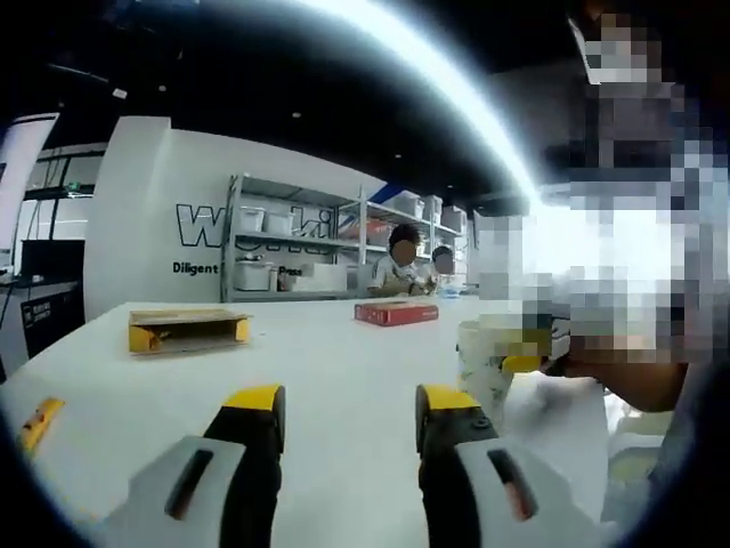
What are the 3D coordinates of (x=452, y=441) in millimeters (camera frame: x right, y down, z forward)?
(33, 57, 64)

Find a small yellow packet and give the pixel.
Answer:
[40, 422]

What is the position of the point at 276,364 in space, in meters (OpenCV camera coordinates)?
(-0.123, 0.134, 0.334)

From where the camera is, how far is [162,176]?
5.915 ft

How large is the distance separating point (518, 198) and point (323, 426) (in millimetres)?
5380

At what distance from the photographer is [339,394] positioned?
255 mm

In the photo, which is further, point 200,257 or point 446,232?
point 446,232

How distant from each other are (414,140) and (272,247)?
227.9 centimetres

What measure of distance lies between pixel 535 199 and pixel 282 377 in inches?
204.46

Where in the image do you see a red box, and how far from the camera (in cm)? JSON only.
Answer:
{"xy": [396, 313], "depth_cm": 67.0}

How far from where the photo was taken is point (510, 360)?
161 millimetres

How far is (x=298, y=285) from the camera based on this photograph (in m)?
2.355

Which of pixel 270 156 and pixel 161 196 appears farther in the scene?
pixel 270 156

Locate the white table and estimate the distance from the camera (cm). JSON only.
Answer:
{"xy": [331, 365], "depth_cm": 34.8}

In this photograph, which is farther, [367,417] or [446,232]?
[446,232]

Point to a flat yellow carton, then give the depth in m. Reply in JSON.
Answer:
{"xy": [188, 329], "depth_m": 0.391}

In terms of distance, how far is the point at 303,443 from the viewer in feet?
0.519

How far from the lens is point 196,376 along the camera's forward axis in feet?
0.802

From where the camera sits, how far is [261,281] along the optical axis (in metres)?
2.098

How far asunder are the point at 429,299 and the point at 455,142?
2392 millimetres

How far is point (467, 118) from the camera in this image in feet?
6.912
